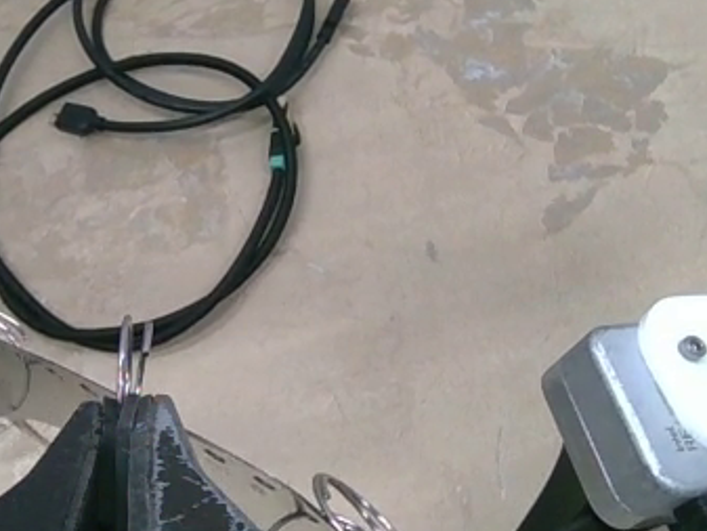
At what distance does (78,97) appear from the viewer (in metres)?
0.469

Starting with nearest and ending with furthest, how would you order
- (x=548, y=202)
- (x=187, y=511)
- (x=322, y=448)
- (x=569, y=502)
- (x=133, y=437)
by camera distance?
(x=187, y=511) < (x=133, y=437) < (x=569, y=502) < (x=322, y=448) < (x=548, y=202)

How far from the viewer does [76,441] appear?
115 mm

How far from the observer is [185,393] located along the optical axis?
0.398m

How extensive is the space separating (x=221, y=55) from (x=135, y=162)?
80 millimetres

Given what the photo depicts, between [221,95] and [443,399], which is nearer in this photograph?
[443,399]

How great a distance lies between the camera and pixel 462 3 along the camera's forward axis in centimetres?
50.3

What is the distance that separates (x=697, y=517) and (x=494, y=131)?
277mm

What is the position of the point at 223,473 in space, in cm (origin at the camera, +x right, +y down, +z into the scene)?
(-5.6, 8.8, 38.0)

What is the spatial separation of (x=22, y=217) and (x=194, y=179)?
90mm

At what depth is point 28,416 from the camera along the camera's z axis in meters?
0.388

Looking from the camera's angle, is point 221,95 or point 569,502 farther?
point 221,95

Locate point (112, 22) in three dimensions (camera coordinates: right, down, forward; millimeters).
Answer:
(-137, -139, 495)

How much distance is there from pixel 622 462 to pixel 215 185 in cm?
27.6

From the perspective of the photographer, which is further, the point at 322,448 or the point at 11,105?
the point at 11,105

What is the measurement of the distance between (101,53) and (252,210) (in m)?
0.125

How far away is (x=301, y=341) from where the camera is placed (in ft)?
1.349

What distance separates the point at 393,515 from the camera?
378 mm

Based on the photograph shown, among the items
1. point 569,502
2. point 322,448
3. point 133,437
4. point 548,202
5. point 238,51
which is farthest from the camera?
point 238,51

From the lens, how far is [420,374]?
406 millimetres

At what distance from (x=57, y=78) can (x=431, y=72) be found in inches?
7.88

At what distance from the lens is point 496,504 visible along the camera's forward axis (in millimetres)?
382

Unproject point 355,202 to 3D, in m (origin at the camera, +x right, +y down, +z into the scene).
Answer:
(-0.001, -0.030, 0.445)
